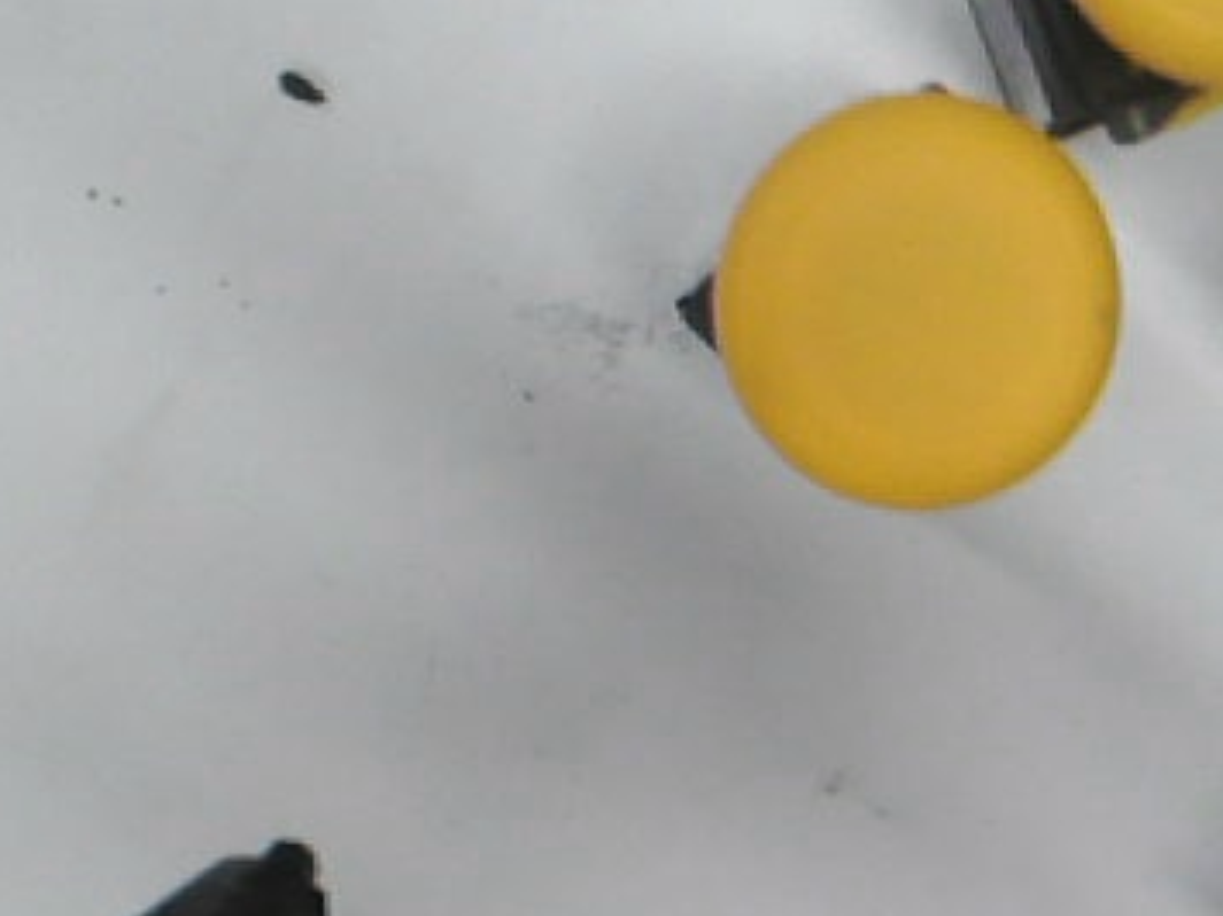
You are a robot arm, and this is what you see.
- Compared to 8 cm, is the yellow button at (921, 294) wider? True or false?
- false
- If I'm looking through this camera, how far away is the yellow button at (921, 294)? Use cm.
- about 15.6 cm
